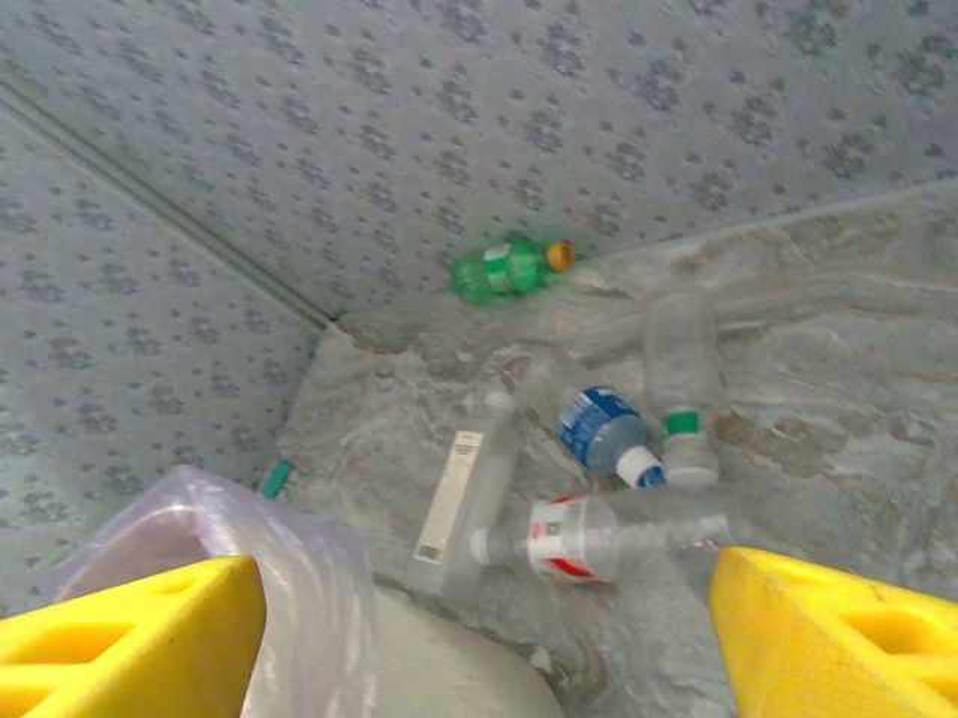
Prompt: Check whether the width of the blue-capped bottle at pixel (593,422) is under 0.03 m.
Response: nope

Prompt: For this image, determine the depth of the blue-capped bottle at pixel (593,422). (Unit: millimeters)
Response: 478 mm

